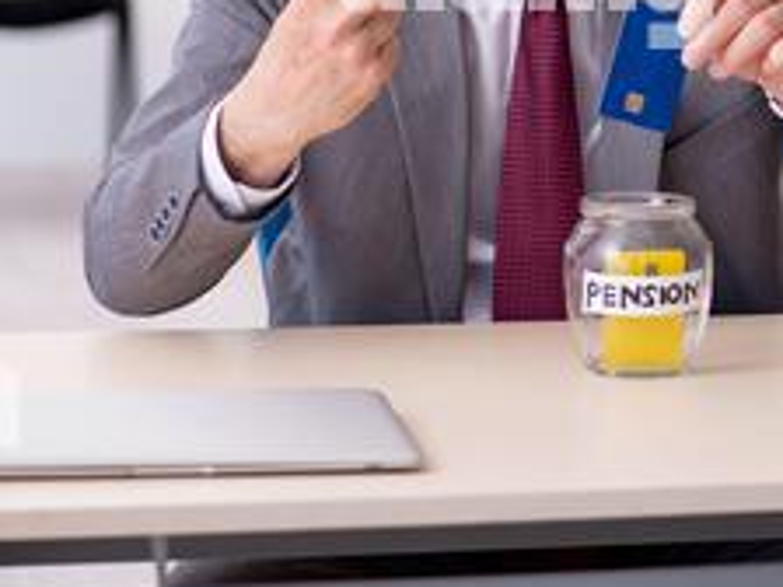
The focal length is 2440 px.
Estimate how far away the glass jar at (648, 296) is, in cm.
164.7
